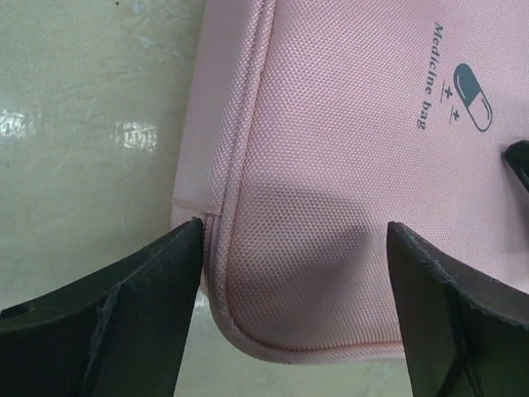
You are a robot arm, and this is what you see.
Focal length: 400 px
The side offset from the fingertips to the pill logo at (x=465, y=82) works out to 8 cm right.
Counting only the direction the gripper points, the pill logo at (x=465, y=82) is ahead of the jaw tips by 8 cm.
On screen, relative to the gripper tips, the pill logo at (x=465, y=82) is higher.
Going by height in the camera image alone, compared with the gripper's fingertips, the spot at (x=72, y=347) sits lower.
